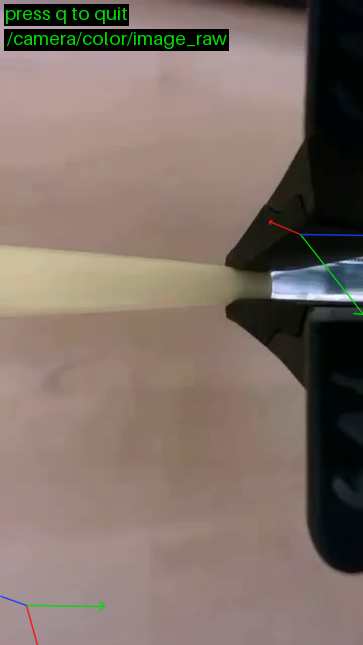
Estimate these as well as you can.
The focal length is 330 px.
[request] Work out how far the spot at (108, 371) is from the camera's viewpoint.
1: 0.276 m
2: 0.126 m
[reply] 2
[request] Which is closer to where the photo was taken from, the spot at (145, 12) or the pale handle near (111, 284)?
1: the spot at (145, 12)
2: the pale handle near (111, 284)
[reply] 2
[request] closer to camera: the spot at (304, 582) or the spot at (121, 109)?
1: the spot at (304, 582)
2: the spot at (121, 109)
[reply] 1
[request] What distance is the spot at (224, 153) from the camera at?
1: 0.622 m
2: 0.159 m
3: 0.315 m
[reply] 2
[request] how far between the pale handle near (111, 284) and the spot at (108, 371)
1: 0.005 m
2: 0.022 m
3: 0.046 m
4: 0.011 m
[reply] 3
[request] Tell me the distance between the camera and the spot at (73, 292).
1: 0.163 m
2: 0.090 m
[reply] 2
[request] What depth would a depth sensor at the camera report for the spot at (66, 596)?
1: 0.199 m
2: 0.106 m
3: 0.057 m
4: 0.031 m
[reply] 2
